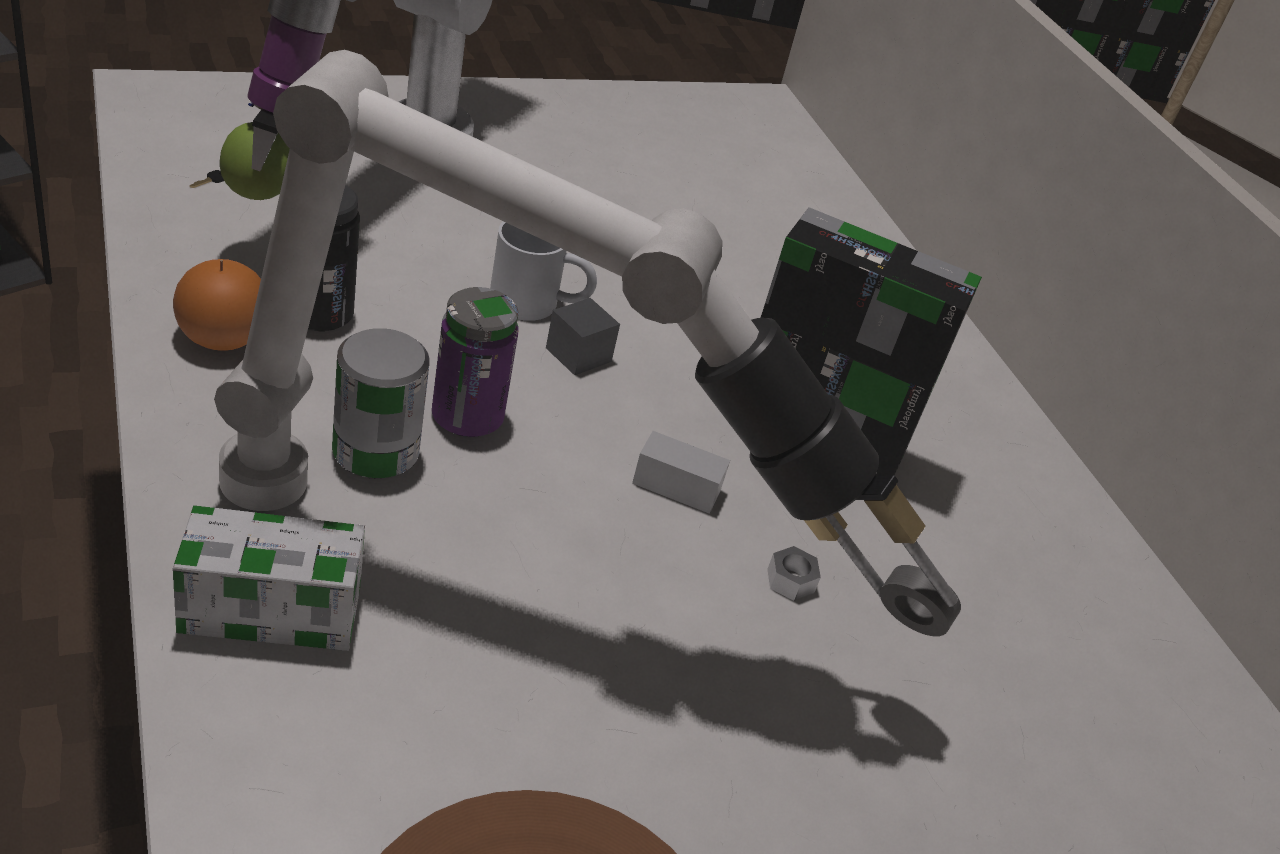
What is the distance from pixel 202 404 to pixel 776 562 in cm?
51.3

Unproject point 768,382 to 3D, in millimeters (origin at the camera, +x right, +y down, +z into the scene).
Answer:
(83, -29, 861)

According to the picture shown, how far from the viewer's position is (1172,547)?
1222mm

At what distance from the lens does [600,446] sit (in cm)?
120.7

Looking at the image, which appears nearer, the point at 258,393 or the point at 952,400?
the point at 258,393

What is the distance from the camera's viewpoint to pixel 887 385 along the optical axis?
1.18m

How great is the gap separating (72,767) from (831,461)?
4.035 ft

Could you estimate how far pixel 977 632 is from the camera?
1123mm

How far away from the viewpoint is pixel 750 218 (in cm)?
155.9

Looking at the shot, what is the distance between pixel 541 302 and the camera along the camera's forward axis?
131.8 cm

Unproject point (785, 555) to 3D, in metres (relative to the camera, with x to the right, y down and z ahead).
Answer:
(0.123, 0.108, 1.118)

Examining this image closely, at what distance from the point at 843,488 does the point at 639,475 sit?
12.25 inches

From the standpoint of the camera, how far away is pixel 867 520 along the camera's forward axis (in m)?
1.20

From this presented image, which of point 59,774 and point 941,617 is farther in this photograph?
point 59,774

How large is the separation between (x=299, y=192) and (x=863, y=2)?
990 millimetres

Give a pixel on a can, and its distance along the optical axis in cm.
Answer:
(379,402), 106.1 cm

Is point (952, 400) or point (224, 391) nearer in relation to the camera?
point (224, 391)

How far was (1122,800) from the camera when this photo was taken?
3.339 ft
